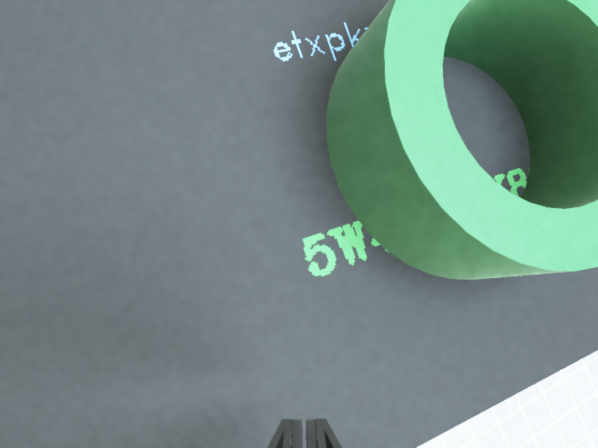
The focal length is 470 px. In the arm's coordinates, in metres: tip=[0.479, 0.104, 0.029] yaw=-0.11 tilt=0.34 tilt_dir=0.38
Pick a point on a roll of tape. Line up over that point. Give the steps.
Roll of tape: at (427, 161)
Going straight down, the gripper lands at: (262, 403)
Gap right in the picture ≈ 0.037 m
Gap up in the picture ≈ 0.072 m
Picture right, in the arm's axes = (cos(yaw), sin(yaw)) = (cos(-0.11), sin(-0.11)) = (0.994, -0.110)
Picture up, in the arm's axes = (-sin(yaw), cos(yaw)) = (0.110, 0.994)
Move = gap right × picture right + gap up × picture up = 0.037 × (0.994, -0.110) + 0.072 × (0.110, 0.994) = (0.045, 0.067) m
Goal = tip + move = (0.479, 0.104) + (0.045, 0.067) = (0.524, 0.171) m
Length of the move = √(0.045² + 0.067²) = 0.081 m
Lined up before the move (within 0.02 m)? 0.081 ≥ 0.02, so no
